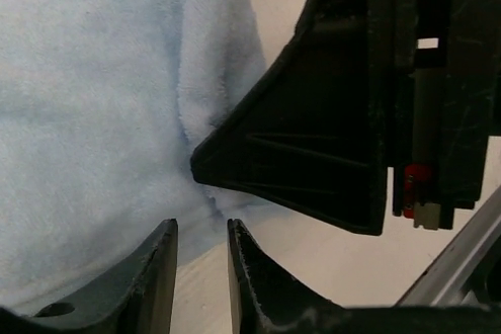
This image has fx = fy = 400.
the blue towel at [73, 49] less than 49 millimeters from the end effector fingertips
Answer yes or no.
no
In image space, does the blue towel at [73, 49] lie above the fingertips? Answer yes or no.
yes
